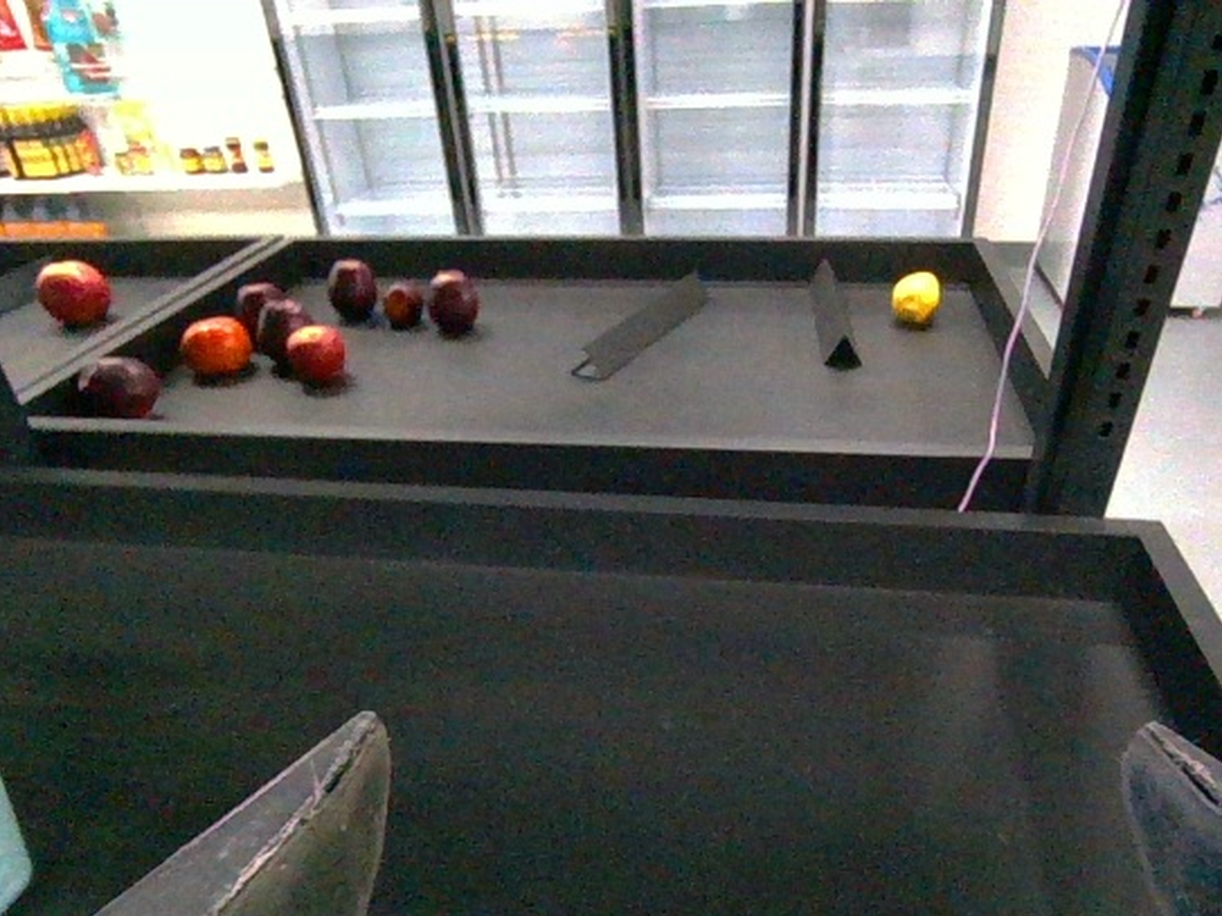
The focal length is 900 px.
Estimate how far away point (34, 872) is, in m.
0.545
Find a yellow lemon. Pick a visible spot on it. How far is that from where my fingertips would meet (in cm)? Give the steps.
Where the fingertips would meet: at (752, 752), depth ≈ 10.0 cm
Yellow lemon: at (919, 300), depth ≈ 125.7 cm
Forward = object depth − fingertip depth = 125.7 − 10.0 = 115.7 cm
Right of the fingertips ≈ 32.5 cm
Down from the fingertips ≈ -37.5 cm
Distance = √(forward² + right² + down²) = √(115.7² + 32.5² + (-37.5)²) = 125.9 cm
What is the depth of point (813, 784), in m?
0.614
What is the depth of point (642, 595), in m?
0.794
